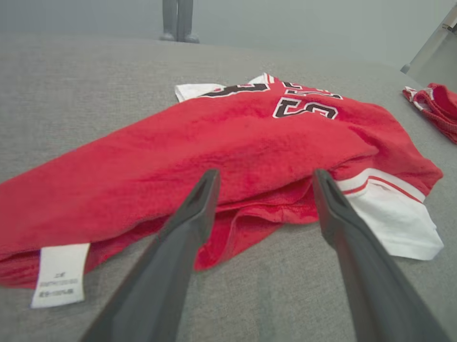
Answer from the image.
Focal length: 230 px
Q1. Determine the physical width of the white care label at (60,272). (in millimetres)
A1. 24 mm

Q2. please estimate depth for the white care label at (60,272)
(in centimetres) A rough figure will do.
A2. 12 cm

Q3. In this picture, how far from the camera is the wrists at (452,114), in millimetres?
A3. 390 mm

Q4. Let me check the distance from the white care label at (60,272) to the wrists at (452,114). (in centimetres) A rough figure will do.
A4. 54 cm

